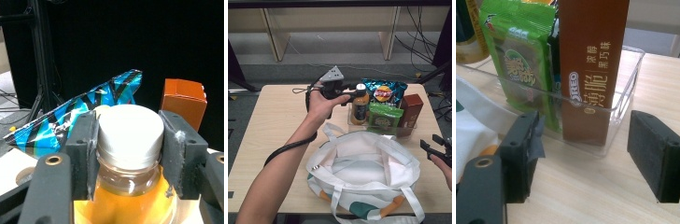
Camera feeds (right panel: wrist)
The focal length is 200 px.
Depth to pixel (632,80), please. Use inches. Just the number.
11.2
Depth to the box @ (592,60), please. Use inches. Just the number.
7.2
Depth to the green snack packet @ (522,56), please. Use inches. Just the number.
8.5
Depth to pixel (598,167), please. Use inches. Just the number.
9.5
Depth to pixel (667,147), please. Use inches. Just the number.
2.7
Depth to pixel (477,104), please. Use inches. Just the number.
6.4
